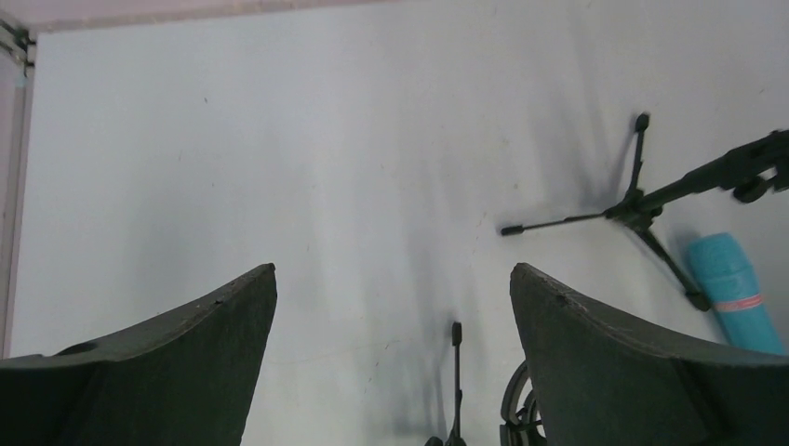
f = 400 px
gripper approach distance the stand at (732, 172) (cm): 11.7
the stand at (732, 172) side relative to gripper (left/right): right
